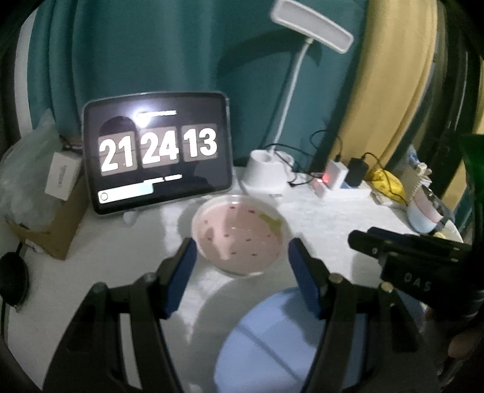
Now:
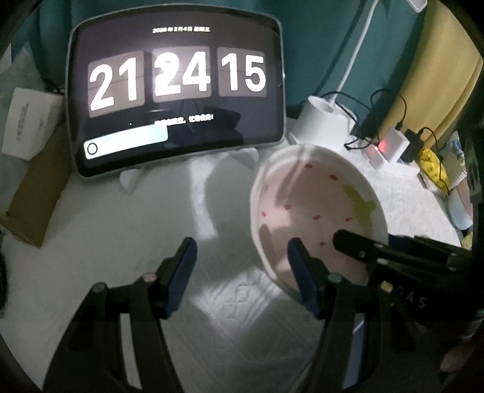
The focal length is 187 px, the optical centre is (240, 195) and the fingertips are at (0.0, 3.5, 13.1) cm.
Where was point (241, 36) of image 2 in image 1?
[198, 114]
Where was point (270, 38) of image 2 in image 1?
[219, 111]
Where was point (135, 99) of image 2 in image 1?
[131, 166]
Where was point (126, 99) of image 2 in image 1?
[125, 166]
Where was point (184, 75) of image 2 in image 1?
[160, 149]
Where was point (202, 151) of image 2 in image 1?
[176, 198]
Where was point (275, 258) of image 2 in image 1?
[220, 264]
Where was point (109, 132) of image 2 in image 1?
[115, 186]
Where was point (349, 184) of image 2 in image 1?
[263, 214]
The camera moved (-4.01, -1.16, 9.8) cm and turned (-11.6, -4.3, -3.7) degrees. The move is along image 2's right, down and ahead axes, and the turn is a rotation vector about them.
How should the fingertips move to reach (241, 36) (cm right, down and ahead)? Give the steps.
Match in image 1: (198, 114)
Lens distortion: too large to triangulate
Depth: about 15.1 cm
Right of the camera: about 0.1 cm
Down from the camera: about -17.7 cm
From the fingertips = (right, down, depth) - fingertips = (0.1, -17.7, 15.1) - (0.0, 3.5, 13.1) = (0.1, -21.2, 2.0) cm
Between the fingers? no
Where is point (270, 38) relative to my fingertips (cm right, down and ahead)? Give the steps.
Match in image 1: (219, 111)
Lens distortion: too large to triangulate
Depth: about 16.4 cm
Right of the camera: about 3.7 cm
Down from the camera: about -19.1 cm
From the fingertips = (right, down, depth) - fingertips = (3.7, -19.1, 16.4) - (0.0, 3.5, 13.1) = (3.7, -22.6, 3.3) cm
Between the fingers? no
